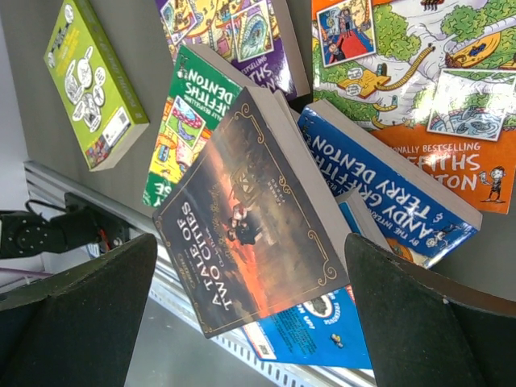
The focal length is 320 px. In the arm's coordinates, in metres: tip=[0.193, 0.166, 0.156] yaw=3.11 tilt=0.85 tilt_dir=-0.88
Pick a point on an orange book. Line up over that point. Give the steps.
Orange book: pixel (420, 72)
Spot straight below the gripper: (308, 208)
Offset right in the picture ~ 0.041 m
Offset up in the picture ~ 0.082 m
Picture right, in the arm's axes = (cos(yaw), sin(yaw)) = (cos(3.11), sin(3.11)) = (-1.000, 0.032)
Picture up, in the arm's axes = (-sin(yaw), cos(yaw)) = (-0.032, -1.000)
Move = offset right * picture right + offset up * picture up = 0.041 * (-1.000, 0.032) + 0.082 * (-0.032, -1.000) = (-0.044, -0.081) m
Goal = tip + move = (0.193, 0.166) + (-0.044, -0.081) = (0.149, 0.085) m
Length of the move = sqrt((-0.044)**2 + (-0.081)**2) = 0.092 m
Already lined up (within 0.02 m)? 0.092 >= 0.02, so no
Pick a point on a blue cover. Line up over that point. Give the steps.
Blue cover: pixel (422, 231)
Spot straight below the gripper: (308, 208)
Offset right in the picture ~ 0.060 m
Offset up in the picture ~ -0.015 m
Picture right, in the arm's axes = (cos(yaw), sin(yaw)) = (cos(3.11), sin(3.11)) = (-1.000, 0.032)
Picture up, in the arm's axes = (-sin(yaw), cos(yaw)) = (-0.032, -1.000)
Move = offset right * picture right + offset up * picture up = 0.060 * (-1.000, 0.032) + (-0.015) * (-0.032, -1.000) = (-0.060, 0.017) m
Goal = tip + move = (0.193, 0.166) + (-0.060, 0.017) = (0.133, 0.183) m
Length of the move = sqrt((-0.060)**2 + 0.017**2) = 0.062 m
Already lined up (within 0.02 m)? 0.062 >= 0.02, so no
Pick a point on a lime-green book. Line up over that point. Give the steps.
Lime-green book: pixel (105, 110)
Spot straight below the gripper: (308, 208)
Offset right in the picture ~ -0.333 m
Offset up in the picture ~ 0.055 m
Picture right, in the arm's axes = (cos(yaw), sin(yaw)) = (cos(3.11), sin(3.11)) = (-1.000, 0.032)
Picture up, in the arm's axes = (-sin(yaw), cos(yaw)) = (-0.032, -1.000)
Move = offset right * picture right + offset up * picture up = -0.333 * (-1.000, 0.032) + 0.055 * (-0.032, -1.000) = (0.331, -0.066) m
Goal = tip + move = (0.193, 0.166) + (0.331, -0.066) = (0.524, 0.100) m
Length of the move = sqrt(0.331**2 + (-0.066)**2) = 0.338 m
Already lined up (within 0.02 m)? 0.338 >= 0.02, so no
